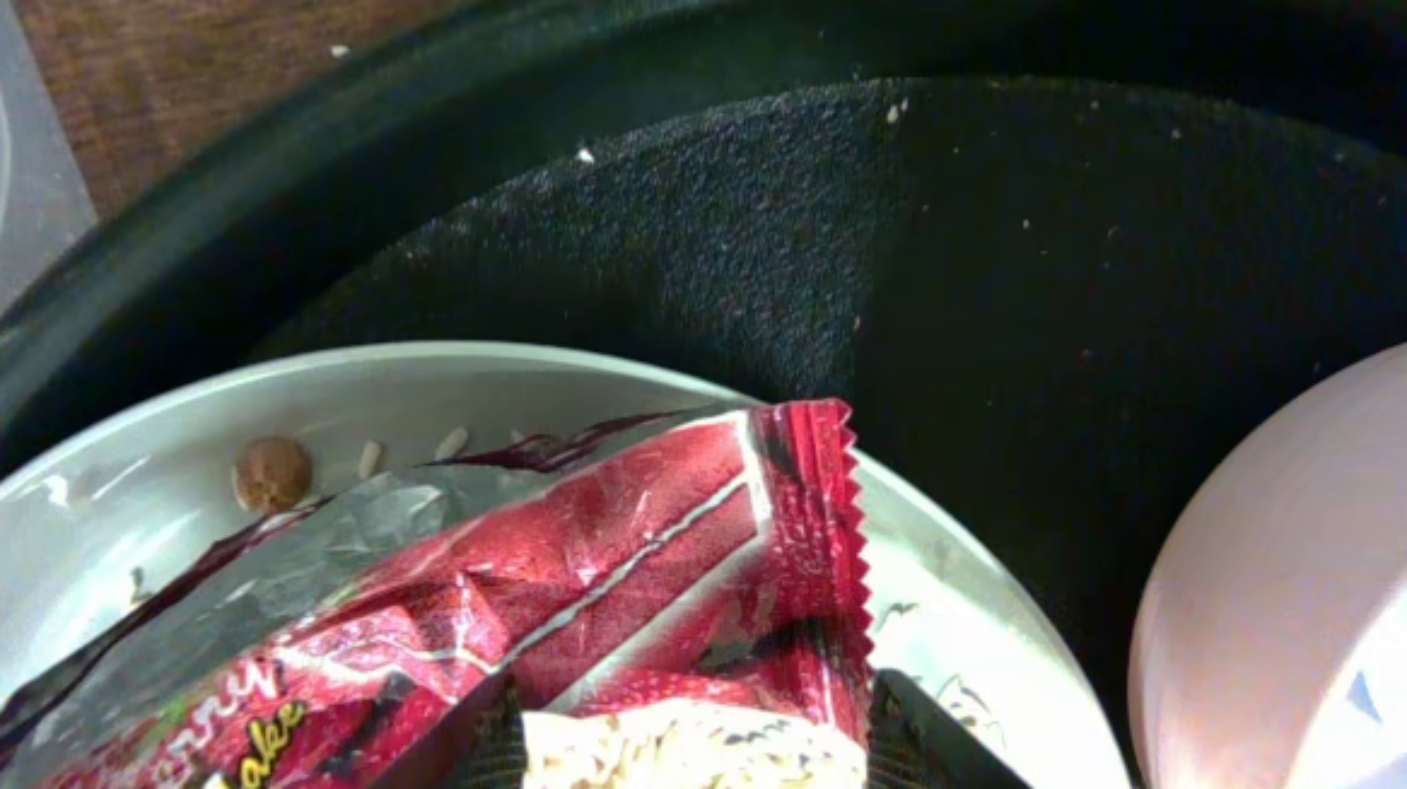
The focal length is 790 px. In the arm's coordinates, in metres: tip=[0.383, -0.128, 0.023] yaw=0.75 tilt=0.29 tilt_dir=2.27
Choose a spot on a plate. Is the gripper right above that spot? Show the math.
Plate: at (117, 505)
Spot straight below the gripper: (694, 696)
Gap right in the picture ≈ -0.079 m
Gap up in the picture ≈ 0.021 m
Picture right, in the arm's axes = (cos(yaw), sin(yaw)) = (cos(0.75), sin(0.75)) = (0.732, 0.682)
Picture up, in the arm's axes = (-sin(yaw), cos(yaw)) = (-0.682, 0.732)
Move = gap right * picture right + gap up * picture up = -0.079 * (0.732, 0.682) + 0.021 * (-0.682, 0.732) = (-0.072, -0.039) m
Target = tip + move = (0.383, -0.128) + (-0.072, -0.039) = (0.311, -0.167) m
Distance to move = sqrt((-0.072)^2 + (-0.039)^2) = 0.082 m
Lined up (within 0.02 m)? 0.082 >= 0.02, so no
